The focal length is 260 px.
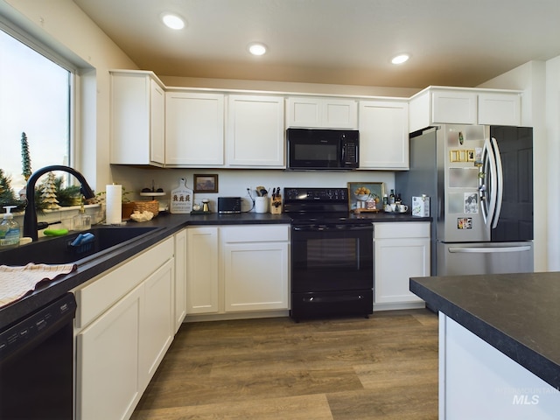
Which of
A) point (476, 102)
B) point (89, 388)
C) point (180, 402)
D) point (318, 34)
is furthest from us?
point (476, 102)

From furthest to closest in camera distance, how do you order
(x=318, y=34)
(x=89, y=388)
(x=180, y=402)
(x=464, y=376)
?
1. (x=318, y=34)
2. (x=180, y=402)
3. (x=89, y=388)
4. (x=464, y=376)

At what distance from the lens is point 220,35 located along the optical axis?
2061mm

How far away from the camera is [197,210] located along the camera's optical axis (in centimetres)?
266

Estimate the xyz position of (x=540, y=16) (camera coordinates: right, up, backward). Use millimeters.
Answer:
(1857, 1383, -1850)

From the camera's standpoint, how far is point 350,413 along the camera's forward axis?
1.32m

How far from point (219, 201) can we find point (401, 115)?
207cm

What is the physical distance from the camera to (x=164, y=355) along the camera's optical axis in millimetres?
1781

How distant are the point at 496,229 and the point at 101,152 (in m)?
3.36

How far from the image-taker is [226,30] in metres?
2.00

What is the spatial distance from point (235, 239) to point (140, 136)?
1.15m

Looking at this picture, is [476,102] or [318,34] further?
[476,102]

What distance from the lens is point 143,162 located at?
7.04 ft

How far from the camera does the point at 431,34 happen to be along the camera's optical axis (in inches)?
80.6

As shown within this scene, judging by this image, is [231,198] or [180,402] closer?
[180,402]

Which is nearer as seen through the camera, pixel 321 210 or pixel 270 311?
pixel 270 311

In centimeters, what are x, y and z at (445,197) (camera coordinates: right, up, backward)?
(145, 11, -227)

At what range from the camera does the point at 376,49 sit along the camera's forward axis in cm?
226

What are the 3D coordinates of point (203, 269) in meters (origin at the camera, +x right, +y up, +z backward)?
(-0.64, -0.49, -2.15)

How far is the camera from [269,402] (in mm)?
1396

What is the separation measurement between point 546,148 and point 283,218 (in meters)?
2.62

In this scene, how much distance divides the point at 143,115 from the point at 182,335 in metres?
1.81

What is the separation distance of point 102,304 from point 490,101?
3.38 meters
